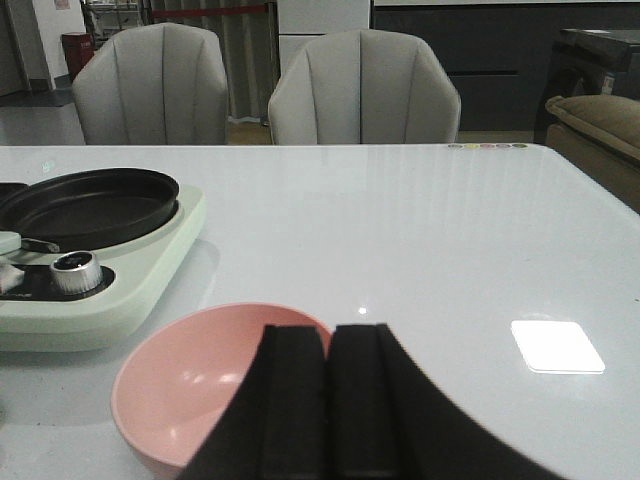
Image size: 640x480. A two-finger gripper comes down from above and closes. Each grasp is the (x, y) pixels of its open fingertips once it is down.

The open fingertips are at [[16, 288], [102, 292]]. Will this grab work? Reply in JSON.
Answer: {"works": false, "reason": "slips"}

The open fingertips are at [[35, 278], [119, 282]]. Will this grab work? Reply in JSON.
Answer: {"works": true}

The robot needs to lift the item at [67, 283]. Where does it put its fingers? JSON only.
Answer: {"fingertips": [[37, 289], [117, 269]]}

